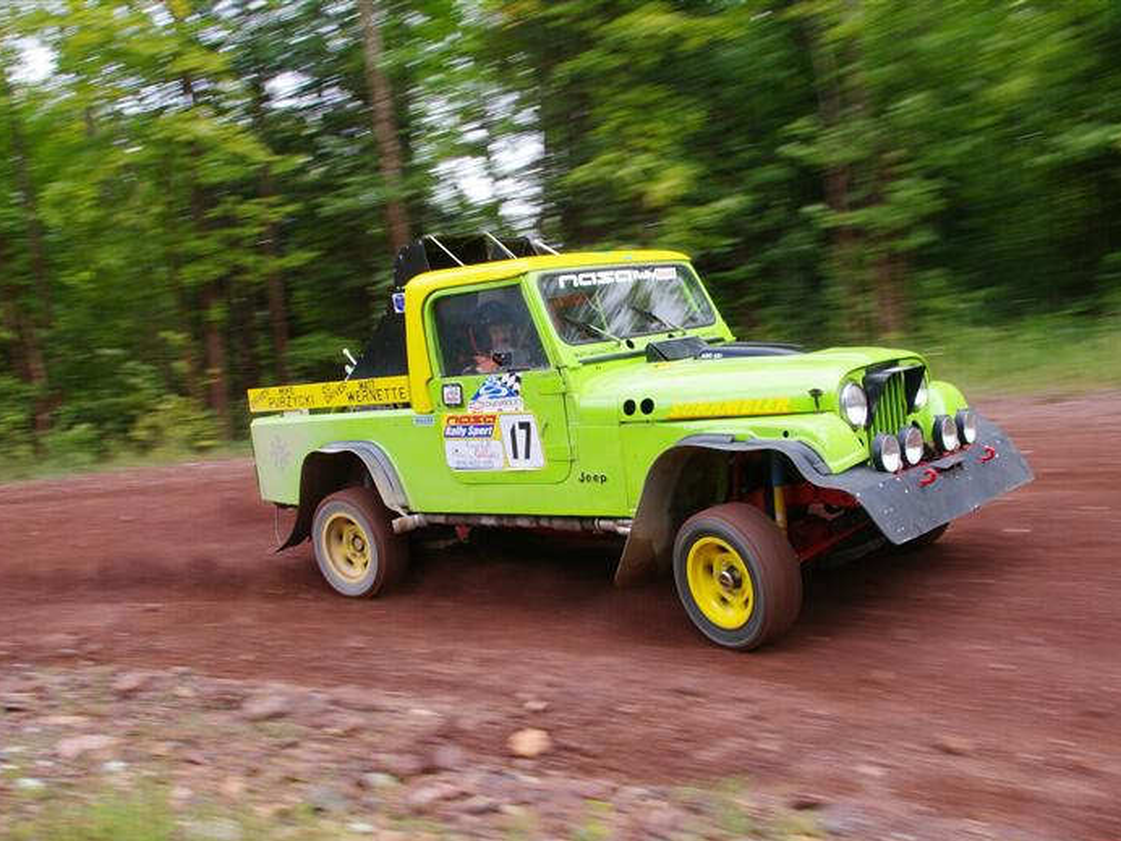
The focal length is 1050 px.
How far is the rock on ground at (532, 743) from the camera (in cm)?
440.6
